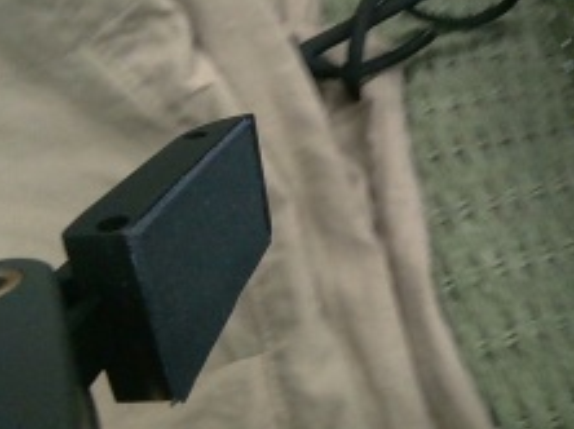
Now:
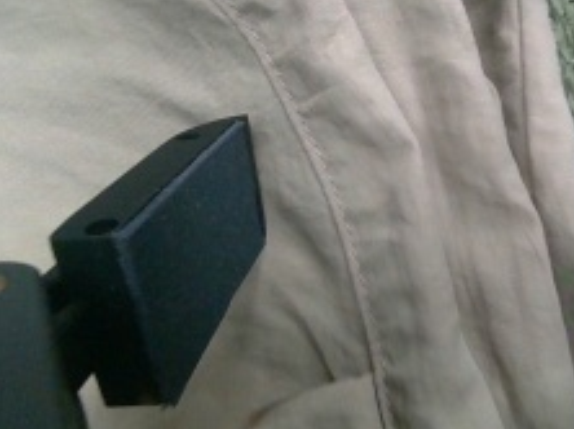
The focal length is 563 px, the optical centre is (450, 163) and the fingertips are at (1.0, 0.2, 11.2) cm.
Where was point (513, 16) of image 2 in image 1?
[376, 124]
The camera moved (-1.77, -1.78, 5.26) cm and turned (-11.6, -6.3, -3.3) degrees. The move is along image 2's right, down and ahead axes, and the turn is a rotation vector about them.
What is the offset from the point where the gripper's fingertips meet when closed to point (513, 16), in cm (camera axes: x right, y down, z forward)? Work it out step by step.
Same point in image 1: (376, 124)
Lens distortion: small
Corrected for the turn = (376, 124) rotated by (11.6, 6.3, 3.3) degrees = (443, 4)
Shift in x = 443 - 513 = -70 px
Pixels from centre = 443 - 450 = -7 px
Depth = (focal length · move right - pixels from centre · move ahead) / shift = (563 · (-1.77) - (-7) · 5.26) / (-70) = (-996.51 - (-36.82)) / (-70) = -959.69 / (-70) = 13.7 cm
Right of the camera = (x - centre x) · depth / focal length = (513 - 450) · 13.7 / 563 = 1.5 cm
Down from the camera = (y - centre y) · depth / focal length = (16 - 163) · 13.7 / 563 = -3.6 cm
From the fingertips = (right, down, depth) - fingertips = (1.5, -3.6, 13.7) - (1.0, 0.2, 11.2) = (0.5, -3.8, 2.5) cm
Between the fingers? no
